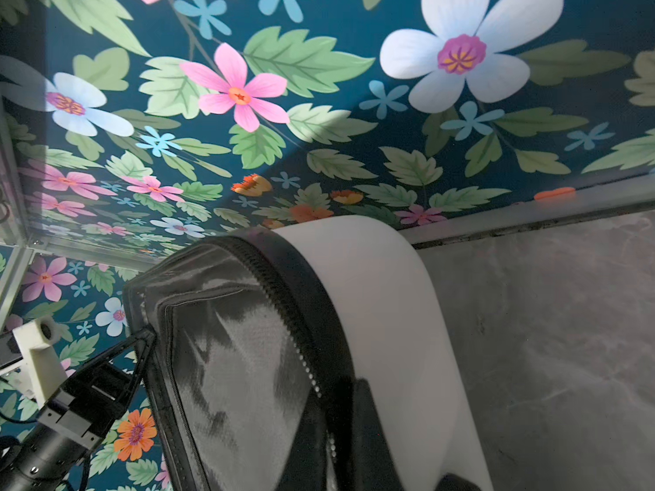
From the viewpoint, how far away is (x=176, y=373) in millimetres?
317

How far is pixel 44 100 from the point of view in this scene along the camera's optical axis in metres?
0.240

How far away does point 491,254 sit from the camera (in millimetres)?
295

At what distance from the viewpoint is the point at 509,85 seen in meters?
0.177

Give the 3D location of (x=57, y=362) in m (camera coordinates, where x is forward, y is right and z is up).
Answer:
(0.351, -0.312, -0.126)

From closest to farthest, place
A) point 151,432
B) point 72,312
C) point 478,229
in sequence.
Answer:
1. point 478,229
2. point 72,312
3. point 151,432

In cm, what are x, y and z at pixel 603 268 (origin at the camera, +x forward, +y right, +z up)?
(23.1, 21.8, -1.7)

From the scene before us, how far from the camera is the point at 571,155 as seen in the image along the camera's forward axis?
0.227 metres

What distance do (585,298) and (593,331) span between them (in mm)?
24

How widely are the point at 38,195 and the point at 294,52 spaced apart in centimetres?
49.4

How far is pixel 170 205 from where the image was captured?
17.22 inches

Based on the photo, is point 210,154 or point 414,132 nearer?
point 414,132

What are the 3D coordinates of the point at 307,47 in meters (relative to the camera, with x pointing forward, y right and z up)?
(0.171, -0.012, 0.111)

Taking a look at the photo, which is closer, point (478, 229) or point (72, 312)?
point (478, 229)

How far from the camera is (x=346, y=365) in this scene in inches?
3.48

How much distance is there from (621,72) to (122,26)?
28.8 centimetres

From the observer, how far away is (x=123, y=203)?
1.469ft

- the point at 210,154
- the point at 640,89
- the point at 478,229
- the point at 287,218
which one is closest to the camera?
the point at 640,89

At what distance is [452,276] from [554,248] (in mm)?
94

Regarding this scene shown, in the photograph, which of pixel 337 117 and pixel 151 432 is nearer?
pixel 337 117

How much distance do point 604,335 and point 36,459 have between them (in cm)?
50.4

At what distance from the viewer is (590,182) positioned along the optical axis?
0.254m

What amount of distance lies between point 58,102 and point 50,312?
681 millimetres
